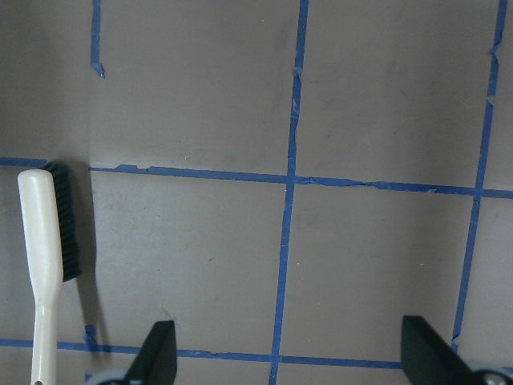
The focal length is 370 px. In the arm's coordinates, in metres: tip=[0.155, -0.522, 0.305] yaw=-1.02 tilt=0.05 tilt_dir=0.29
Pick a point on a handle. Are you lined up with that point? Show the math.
Handle: at (34, 182)
Where the gripper would land: (265, 222)
Offset right in the image ≈ -0.253 m
Offset up in the image ≈ 0.059 m
Image right, in the arm's axes = (cos(yaw), sin(yaw)) = (cos(-1.02), sin(-1.02)) = (0.523, -0.852)
Image up, in the arm's axes = (-sin(yaw), cos(yaw)) = (0.852, 0.523)
Move = offset right × image right + offset up × image up = -0.253 × (0.523, -0.852) + 0.059 × (0.852, 0.523) = (-0.082, 0.246) m
Goal = tip + move = (0.155, -0.522) + (-0.082, 0.246) = (0.073, -0.276) m
Distance to move = √((-0.082)² + 0.246²) = 0.259 m
Lined up (within 0.02 m)? 0.259 ≥ 0.02, so no
